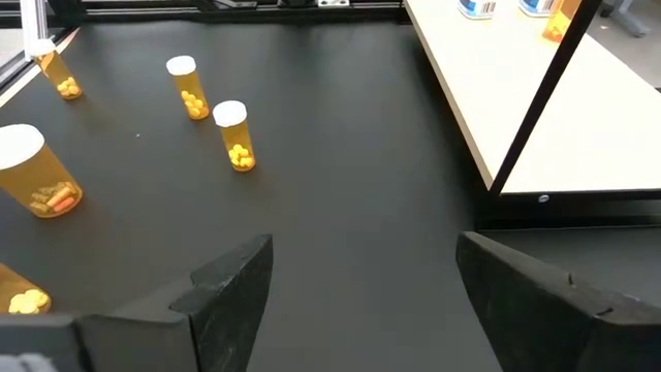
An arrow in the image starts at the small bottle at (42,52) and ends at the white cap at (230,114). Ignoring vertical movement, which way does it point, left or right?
right
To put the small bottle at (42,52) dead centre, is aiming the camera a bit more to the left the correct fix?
yes
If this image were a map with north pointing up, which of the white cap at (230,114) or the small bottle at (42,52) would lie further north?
the small bottle
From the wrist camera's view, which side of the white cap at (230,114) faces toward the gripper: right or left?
right
